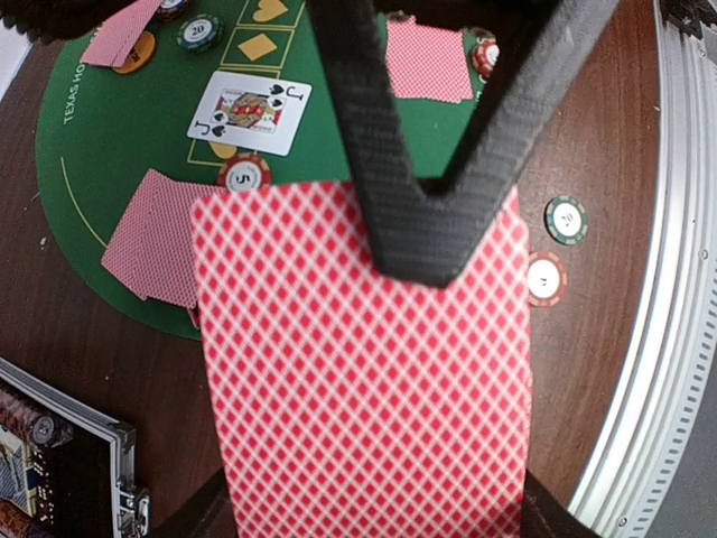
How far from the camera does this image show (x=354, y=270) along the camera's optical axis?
0.07 metres

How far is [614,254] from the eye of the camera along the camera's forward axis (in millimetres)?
273

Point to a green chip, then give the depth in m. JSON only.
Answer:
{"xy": [199, 29], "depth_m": 0.257}

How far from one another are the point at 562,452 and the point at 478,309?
0.28m

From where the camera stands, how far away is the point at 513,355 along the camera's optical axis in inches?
2.61

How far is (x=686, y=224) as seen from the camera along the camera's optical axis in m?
0.28

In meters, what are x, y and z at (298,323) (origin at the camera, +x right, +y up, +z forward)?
(-0.013, -0.008, 0.067)

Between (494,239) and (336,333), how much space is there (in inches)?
1.31

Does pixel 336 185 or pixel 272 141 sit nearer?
pixel 336 185

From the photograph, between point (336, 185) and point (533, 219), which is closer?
point (336, 185)

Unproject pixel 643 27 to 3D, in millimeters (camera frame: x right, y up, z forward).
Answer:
(321, 294, 288)

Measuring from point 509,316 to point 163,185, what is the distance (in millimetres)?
276

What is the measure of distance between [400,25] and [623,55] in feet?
0.79

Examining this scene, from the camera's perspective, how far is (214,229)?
6.7 centimetres

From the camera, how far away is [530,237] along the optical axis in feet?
0.89

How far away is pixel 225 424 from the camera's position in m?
0.07

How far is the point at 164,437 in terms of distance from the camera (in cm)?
25.4
